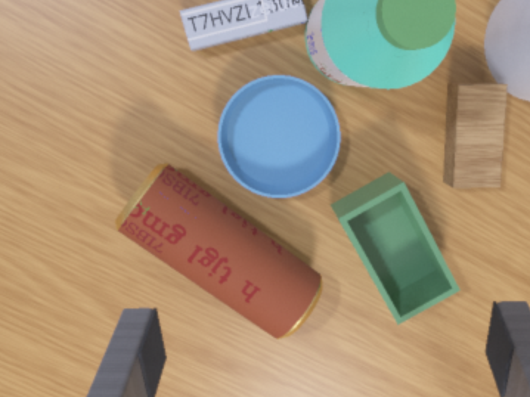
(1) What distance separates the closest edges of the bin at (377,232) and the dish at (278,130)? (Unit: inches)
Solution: ~0.8 inches
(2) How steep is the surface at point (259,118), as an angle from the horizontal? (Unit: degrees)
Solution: ~0 degrees
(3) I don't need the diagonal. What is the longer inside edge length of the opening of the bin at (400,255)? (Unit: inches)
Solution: ~3.0 inches
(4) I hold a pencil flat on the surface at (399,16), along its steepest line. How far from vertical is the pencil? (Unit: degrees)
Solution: ~90 degrees
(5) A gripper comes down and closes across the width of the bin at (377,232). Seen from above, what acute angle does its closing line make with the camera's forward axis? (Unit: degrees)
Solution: ~60 degrees
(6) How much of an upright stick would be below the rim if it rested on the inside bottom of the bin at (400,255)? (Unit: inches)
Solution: ~1.5 inches
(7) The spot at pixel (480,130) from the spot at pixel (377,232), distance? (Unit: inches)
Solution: ~3.9 inches
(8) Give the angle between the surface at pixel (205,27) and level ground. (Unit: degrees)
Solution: ~0 degrees
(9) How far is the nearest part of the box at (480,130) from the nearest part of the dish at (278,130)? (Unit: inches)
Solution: ~3.0 inches
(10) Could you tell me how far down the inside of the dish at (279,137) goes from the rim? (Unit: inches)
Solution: ~0.7 inches
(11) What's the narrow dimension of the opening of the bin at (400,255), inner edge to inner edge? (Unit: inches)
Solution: ~1.6 inches
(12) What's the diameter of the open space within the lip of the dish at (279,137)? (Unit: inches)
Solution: ~3.0 inches
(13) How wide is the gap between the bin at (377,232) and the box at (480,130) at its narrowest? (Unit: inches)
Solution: ~1.2 inches
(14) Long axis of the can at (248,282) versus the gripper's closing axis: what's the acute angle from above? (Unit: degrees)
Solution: ~40 degrees
